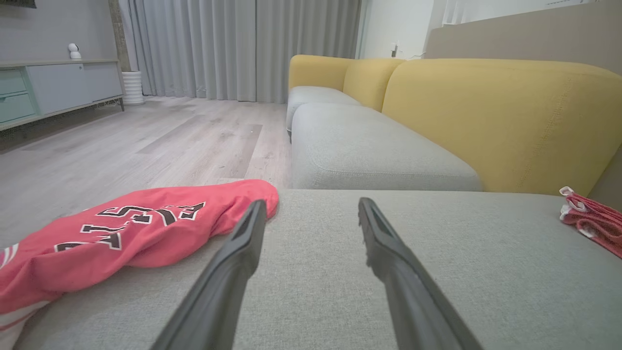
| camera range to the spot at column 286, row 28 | 3253 mm. |
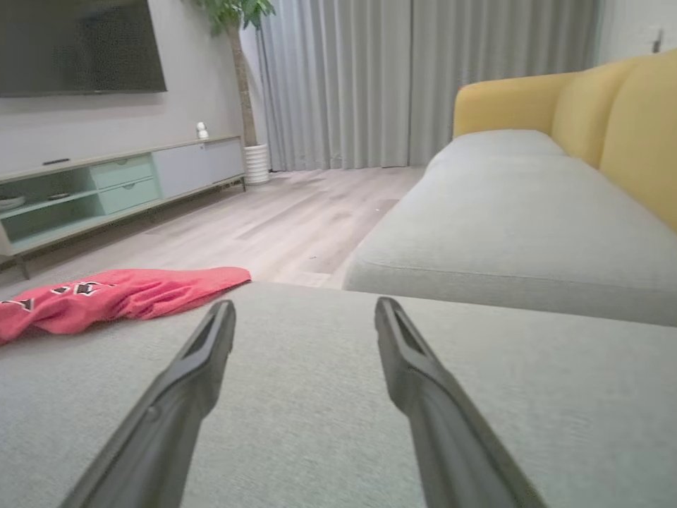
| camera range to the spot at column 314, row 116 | 3925 mm. |
